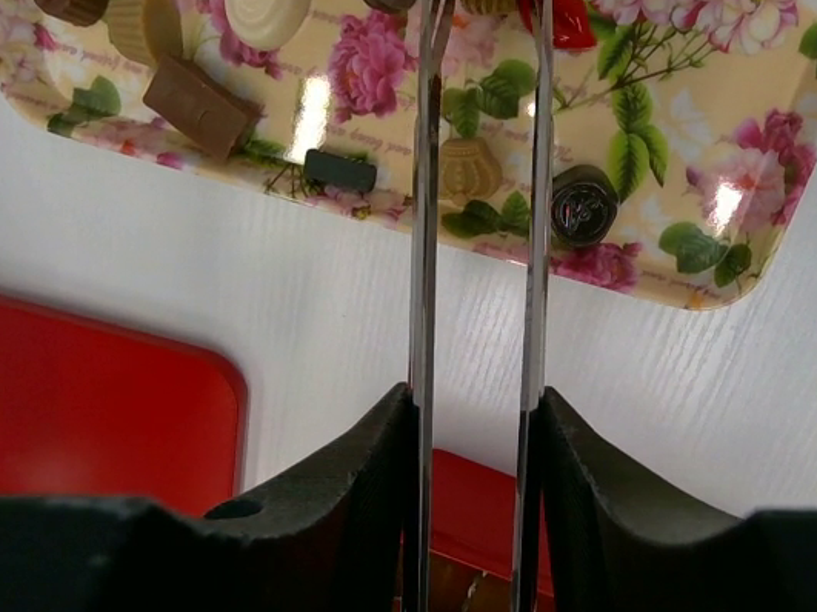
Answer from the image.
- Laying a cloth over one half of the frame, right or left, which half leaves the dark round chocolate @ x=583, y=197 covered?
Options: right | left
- right
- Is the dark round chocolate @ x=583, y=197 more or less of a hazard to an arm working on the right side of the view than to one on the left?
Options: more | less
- more
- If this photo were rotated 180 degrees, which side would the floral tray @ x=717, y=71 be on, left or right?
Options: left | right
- left
